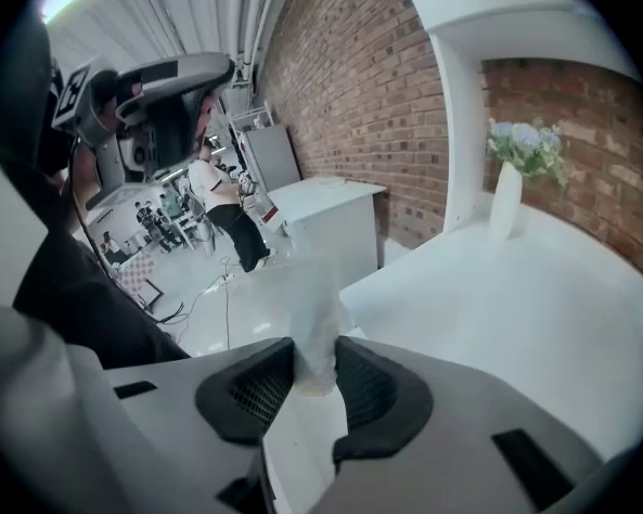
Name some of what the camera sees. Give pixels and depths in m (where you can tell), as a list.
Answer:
- worktop (515,297)
- person (218,209): 1.226 m

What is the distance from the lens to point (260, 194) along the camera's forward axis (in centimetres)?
190.7

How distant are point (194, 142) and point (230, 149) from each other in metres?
5.340

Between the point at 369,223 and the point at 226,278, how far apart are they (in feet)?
5.600

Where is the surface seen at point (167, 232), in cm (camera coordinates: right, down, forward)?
(-335.5, -53.0, 274.6)

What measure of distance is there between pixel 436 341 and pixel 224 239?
10.282ft

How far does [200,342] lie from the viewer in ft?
3.732

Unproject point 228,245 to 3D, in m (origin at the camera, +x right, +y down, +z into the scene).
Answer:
(-1.507, -0.183, 2.425)

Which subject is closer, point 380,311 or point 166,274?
point 380,311

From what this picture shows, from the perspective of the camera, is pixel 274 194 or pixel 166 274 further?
pixel 166 274

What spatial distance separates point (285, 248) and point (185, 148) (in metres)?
1.874

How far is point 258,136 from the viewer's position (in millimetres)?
1517

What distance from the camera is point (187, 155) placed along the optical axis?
0.396ft

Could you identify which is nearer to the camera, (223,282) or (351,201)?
(351,201)

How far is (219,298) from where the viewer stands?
4.994 feet

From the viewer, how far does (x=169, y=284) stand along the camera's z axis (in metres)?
1.936

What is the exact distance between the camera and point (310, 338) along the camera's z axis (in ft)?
0.334

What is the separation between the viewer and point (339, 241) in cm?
91.1
